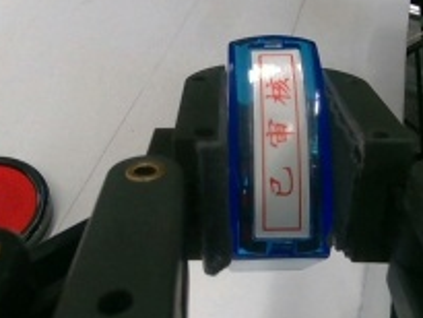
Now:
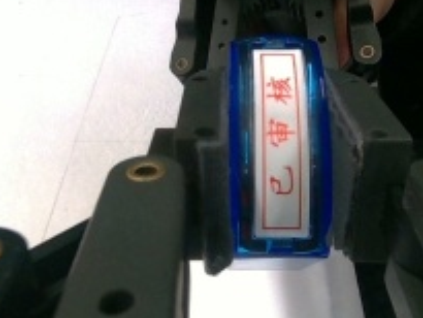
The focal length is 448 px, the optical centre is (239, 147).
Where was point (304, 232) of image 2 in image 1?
moved
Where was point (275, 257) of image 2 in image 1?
moved
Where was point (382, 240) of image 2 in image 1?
on the gripper
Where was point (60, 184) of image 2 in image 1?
[131, 105]
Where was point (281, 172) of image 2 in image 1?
moved
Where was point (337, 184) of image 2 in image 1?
on the gripper
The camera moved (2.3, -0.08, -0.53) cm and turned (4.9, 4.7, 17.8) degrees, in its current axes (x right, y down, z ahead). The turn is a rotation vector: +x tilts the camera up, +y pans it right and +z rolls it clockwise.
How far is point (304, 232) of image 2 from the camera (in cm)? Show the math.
Same point in image 1: it moved, so can't triangulate
Depth ≈ 10.1 cm
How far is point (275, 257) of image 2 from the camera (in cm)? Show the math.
Same point in image 1: it moved, so can't triangulate
Depth ≈ 10.2 cm
